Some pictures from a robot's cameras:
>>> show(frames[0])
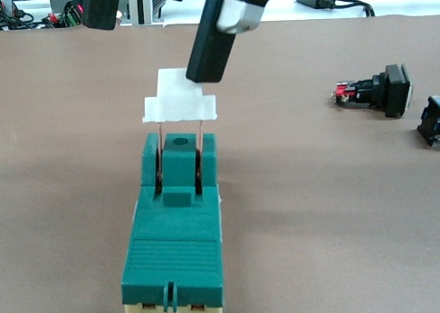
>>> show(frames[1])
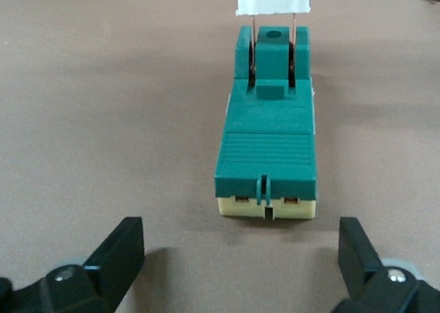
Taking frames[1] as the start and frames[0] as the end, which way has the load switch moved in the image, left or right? left
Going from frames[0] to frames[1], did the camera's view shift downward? yes
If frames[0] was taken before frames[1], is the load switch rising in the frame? yes
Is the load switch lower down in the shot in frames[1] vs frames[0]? no
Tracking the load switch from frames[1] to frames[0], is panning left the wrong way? no
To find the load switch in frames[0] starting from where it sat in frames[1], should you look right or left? left
